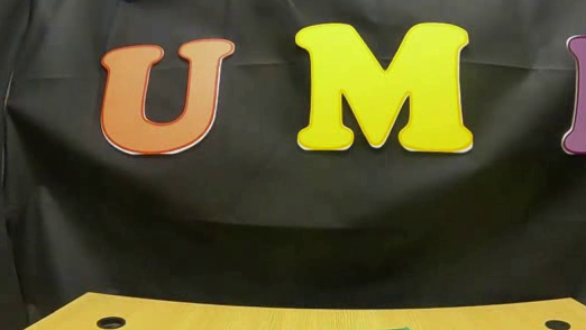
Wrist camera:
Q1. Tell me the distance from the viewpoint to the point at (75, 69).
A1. 72.8 centimetres.

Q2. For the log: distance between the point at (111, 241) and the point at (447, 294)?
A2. 76.1 centimetres.

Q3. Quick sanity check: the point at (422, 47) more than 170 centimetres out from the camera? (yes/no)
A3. No.

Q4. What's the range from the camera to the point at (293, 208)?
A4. 68.8 centimetres.

